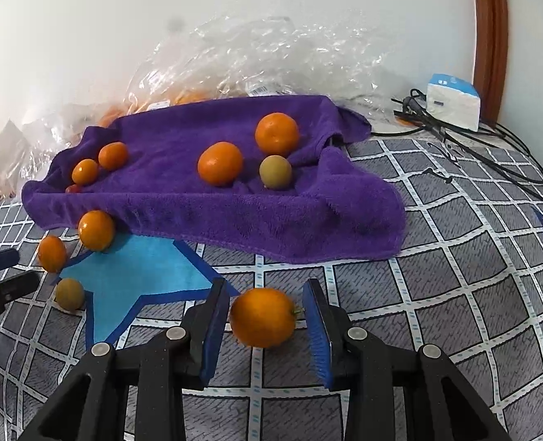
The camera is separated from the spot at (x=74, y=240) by 19 centimetres.
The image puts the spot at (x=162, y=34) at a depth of 36 centimetres.
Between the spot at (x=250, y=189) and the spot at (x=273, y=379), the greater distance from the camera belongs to the spot at (x=250, y=189).
